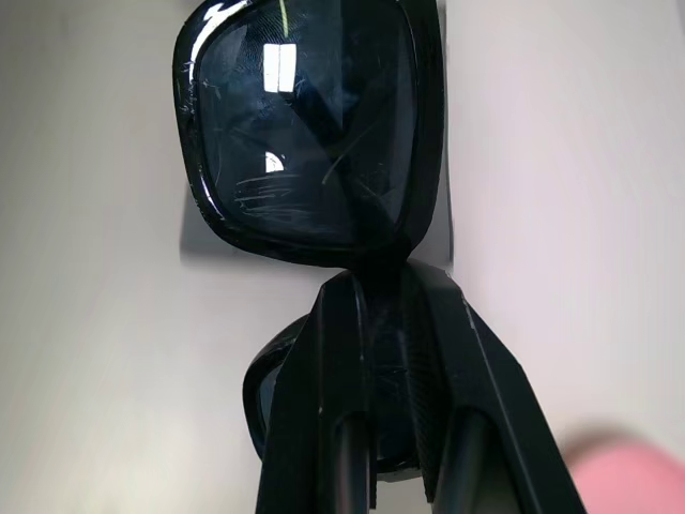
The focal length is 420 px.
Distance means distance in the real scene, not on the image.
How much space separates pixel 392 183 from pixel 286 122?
1.04 inches

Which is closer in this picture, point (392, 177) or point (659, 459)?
point (392, 177)

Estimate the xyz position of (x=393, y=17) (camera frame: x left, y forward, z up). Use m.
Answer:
(-0.012, 0.089, 0.051)

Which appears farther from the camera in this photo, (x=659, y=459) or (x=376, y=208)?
(x=659, y=459)

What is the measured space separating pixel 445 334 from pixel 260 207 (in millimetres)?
49

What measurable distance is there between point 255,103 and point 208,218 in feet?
0.091

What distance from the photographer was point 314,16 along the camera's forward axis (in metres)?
0.087

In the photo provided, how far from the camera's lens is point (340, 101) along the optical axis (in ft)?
0.296

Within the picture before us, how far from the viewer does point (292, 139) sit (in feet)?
0.299

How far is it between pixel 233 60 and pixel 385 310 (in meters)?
0.064

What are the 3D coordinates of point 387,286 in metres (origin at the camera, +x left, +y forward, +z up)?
(-0.012, 0.098, -0.007)

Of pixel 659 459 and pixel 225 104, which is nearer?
pixel 225 104

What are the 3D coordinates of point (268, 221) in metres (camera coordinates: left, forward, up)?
(0.015, 0.093, 0.008)

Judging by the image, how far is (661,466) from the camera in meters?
0.244

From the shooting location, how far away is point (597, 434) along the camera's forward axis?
242 mm

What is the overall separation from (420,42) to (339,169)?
32 mm

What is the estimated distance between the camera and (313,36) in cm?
8.9

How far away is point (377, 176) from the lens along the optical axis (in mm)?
92

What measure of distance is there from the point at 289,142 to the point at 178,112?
1.12 inches

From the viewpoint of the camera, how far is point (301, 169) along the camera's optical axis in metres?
0.092

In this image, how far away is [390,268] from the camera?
0.318 ft
